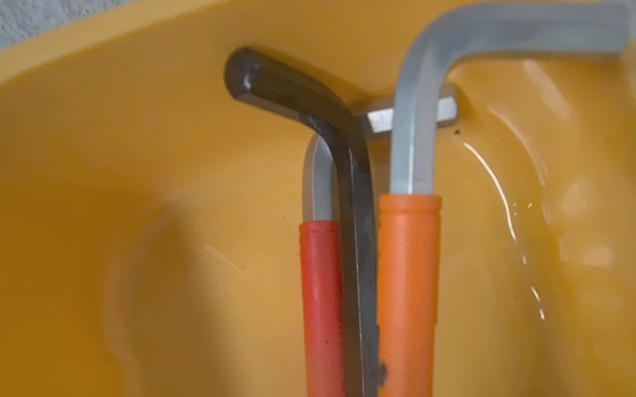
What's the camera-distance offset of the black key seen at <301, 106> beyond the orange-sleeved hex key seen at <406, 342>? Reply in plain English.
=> The black key seen at <301, 106> is farther from the camera than the orange-sleeved hex key seen at <406, 342> by 5.4 cm.
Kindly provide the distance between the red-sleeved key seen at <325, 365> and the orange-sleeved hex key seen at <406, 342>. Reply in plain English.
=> A straight line from the red-sleeved key seen at <325, 365> to the orange-sleeved hex key seen at <406, 342> would be 7.1 cm long.
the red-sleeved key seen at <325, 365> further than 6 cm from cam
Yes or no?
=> yes
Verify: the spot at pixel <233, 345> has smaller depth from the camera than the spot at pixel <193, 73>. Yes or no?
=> no
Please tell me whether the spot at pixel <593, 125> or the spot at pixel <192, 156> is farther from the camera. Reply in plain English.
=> Of the spot at pixel <593, 125> and the spot at pixel <192, 156>, the more remote from the camera is the spot at pixel <192, 156>.
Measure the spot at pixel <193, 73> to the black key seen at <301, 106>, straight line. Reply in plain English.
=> Measured point to point, the spot at pixel <193, 73> and the black key seen at <301, 106> are 2.7 cm apart.
